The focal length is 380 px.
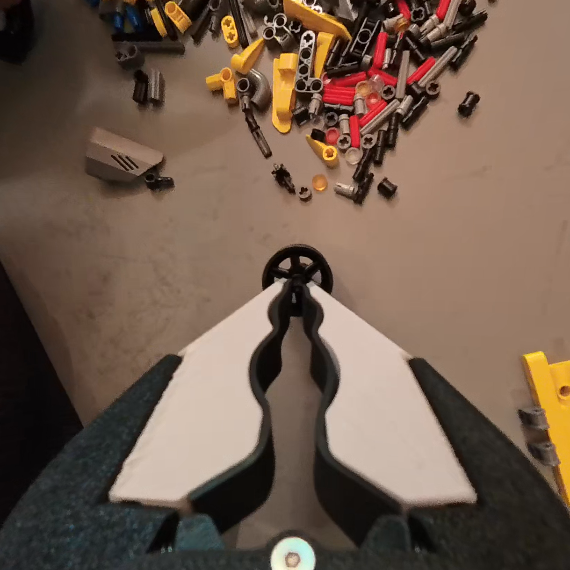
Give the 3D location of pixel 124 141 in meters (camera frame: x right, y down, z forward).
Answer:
(-0.090, -0.079, 0.226)

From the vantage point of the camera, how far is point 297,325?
20.3 cm

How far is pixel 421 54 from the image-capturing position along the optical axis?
7.73 inches

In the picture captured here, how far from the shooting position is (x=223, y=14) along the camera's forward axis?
227 mm

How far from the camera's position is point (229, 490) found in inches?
2.51

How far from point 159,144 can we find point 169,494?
214mm

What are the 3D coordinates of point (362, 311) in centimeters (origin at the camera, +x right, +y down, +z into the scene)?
(4.1, 1.5, 19.5)

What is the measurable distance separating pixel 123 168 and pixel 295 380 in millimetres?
154

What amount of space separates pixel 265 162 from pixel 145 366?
13.6 centimetres

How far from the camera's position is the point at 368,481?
0.206 feet

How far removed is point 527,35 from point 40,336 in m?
0.315

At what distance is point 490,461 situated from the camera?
65 mm

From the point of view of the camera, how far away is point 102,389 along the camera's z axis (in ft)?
0.744

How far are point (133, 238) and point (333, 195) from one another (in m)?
0.120

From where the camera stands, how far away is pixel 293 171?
0.695 ft

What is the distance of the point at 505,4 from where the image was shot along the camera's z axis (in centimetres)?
19.4

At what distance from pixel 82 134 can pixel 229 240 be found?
11.8 centimetres

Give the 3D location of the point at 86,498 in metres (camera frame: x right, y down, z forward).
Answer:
(-0.033, 0.036, 0.062)
